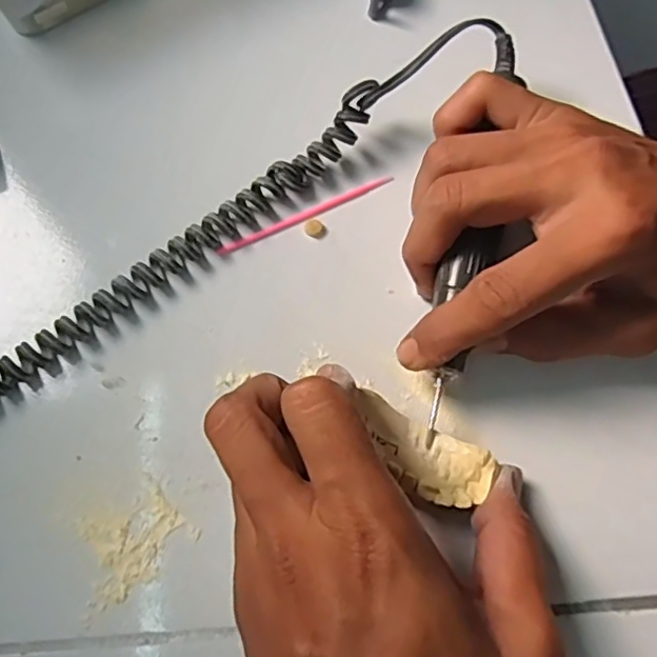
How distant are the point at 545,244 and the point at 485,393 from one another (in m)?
0.078

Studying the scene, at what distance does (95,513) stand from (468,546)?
152mm

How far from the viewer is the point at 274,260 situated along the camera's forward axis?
12.07 inches

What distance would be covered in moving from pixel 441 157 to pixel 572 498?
0.489 ft

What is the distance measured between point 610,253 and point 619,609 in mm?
137

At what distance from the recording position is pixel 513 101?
27.0cm

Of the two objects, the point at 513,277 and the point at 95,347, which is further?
the point at 95,347

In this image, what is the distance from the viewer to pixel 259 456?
222 millimetres

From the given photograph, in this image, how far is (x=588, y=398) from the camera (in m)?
0.294

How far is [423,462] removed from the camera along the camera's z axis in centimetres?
26.6

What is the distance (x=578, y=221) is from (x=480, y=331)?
53mm

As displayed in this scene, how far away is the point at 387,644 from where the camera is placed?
0.199 meters

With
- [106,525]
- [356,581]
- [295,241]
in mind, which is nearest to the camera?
[356,581]

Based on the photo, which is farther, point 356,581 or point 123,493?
point 123,493

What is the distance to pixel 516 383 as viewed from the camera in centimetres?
29.4

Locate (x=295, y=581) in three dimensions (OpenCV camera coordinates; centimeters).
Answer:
(-1.1, 7.8, 20.9)

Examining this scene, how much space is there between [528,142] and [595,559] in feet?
0.546

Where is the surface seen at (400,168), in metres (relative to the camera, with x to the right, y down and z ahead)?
(0.037, -0.083, 0.324)

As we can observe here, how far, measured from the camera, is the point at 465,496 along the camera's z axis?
0.262 meters

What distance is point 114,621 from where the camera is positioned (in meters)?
0.256

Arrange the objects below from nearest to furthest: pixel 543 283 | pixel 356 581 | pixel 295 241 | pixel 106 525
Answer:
pixel 356 581 → pixel 543 283 → pixel 106 525 → pixel 295 241

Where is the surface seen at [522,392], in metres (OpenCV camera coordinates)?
(0.084, 0.026, 0.293)

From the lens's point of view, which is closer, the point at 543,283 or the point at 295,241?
the point at 543,283
